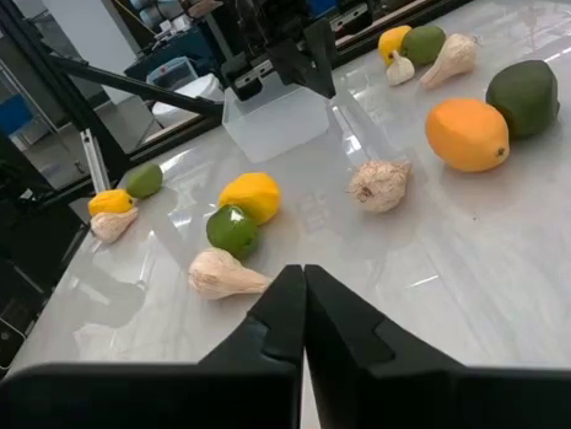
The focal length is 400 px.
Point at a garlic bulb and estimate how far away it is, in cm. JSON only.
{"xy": [456, 59], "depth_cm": 43.4}
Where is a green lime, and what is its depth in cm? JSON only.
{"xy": [232, 228], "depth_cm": 34.5}
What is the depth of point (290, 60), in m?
0.425
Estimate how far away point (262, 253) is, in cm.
35.4
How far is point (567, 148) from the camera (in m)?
0.287
